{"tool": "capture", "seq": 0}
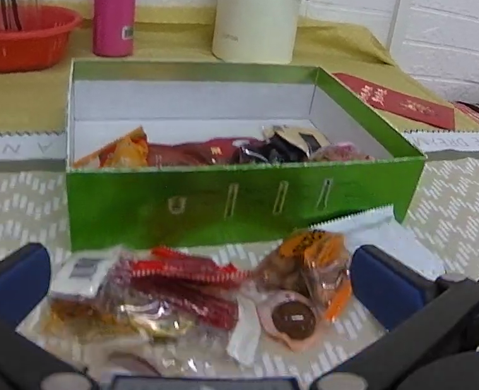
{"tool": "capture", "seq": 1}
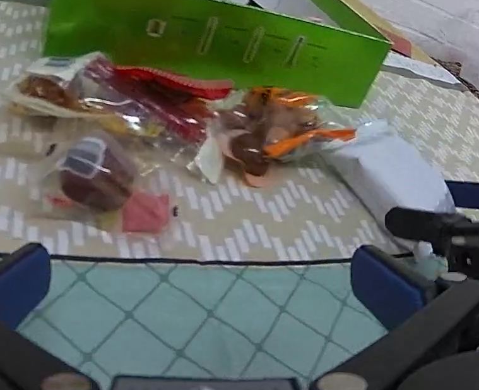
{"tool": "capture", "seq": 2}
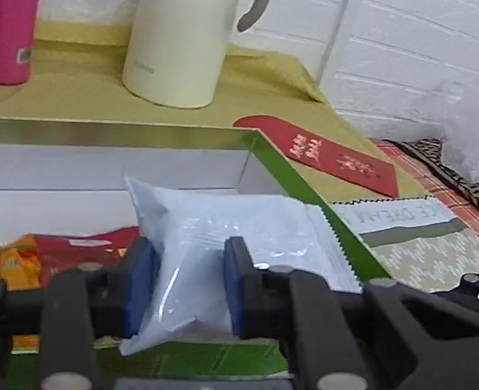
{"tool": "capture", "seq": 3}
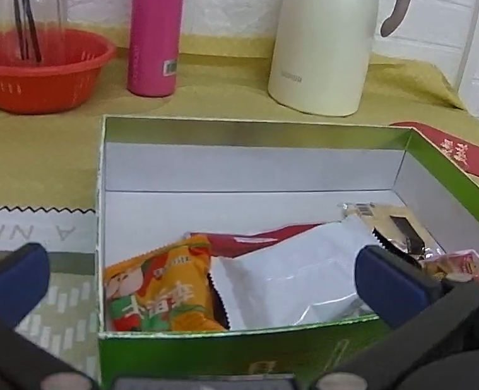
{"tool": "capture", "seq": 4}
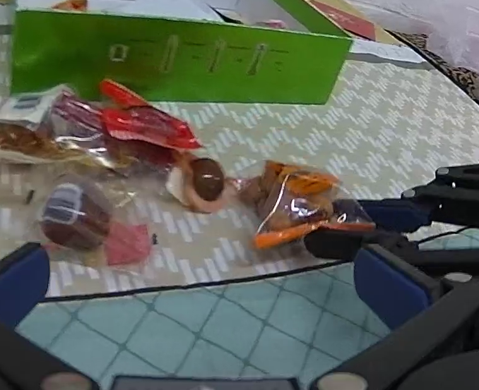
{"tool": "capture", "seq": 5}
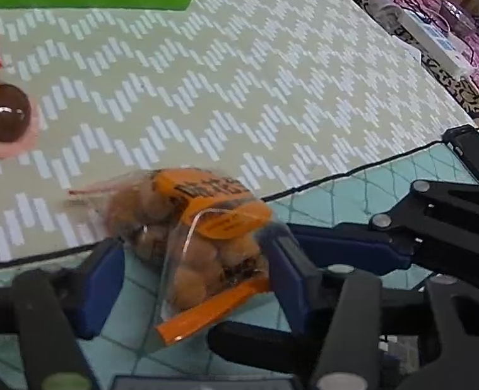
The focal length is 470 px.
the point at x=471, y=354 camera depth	67 millimeters
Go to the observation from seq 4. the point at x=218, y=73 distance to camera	349 millimeters
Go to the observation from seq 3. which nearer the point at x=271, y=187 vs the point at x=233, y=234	the point at x=233, y=234
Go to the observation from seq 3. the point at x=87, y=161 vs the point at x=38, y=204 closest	the point at x=38, y=204
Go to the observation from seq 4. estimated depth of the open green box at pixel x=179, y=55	323 millimeters
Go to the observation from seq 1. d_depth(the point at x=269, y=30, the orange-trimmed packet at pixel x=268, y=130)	52 millimeters
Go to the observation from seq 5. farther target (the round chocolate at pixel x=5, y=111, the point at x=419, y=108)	the point at x=419, y=108
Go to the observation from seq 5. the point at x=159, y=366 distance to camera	160 millimeters
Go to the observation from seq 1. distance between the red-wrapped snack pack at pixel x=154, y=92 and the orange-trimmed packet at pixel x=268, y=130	70 millimeters
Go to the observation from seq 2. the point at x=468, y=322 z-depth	81 millimeters
